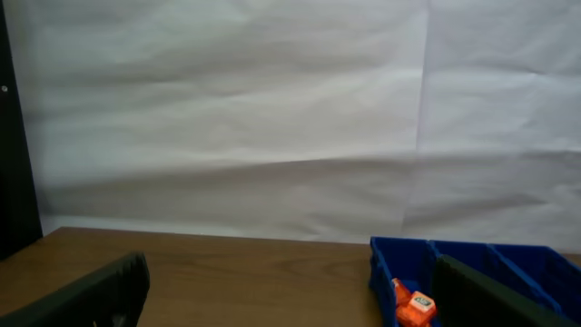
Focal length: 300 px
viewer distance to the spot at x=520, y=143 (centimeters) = 57.8
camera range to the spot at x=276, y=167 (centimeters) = 62.2
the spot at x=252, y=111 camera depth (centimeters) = 60.0
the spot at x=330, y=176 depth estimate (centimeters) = 61.7
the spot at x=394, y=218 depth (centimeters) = 63.0
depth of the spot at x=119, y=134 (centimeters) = 63.6
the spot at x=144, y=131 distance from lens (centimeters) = 62.9
